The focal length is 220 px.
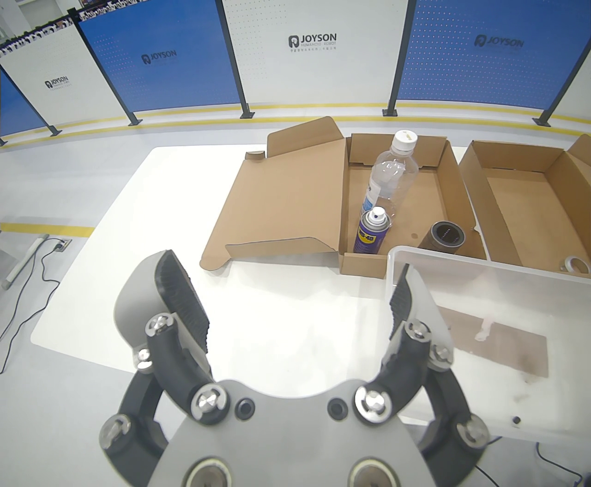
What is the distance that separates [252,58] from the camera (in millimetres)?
1929

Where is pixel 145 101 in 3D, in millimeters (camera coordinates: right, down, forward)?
(-1655, -1730, 2401)

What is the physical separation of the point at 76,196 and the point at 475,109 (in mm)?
3842

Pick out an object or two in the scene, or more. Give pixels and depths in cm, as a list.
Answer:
- black sleeve (445, 235): 34.6 cm
- bottle (390, 179): 31.5 cm
- spray can (371, 231): 32.2 cm
- counter (278, 313): 36.9 cm

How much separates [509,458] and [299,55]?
9.426 feet

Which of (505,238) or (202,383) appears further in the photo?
(505,238)

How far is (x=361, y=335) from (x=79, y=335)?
1.653 ft

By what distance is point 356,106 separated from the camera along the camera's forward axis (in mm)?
2155

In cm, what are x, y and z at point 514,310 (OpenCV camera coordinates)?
(35.6, 9.1, 32.7)

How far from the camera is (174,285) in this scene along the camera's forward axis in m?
0.099

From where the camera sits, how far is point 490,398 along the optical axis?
0.900ft

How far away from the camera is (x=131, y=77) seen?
7.160ft

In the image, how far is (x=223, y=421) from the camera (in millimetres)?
58

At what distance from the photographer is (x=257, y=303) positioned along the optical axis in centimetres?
38.2

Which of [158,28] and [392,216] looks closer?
[392,216]

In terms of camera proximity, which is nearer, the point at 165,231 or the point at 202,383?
the point at 202,383

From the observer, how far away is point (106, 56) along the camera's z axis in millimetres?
2010

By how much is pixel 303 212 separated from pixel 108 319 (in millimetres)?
415
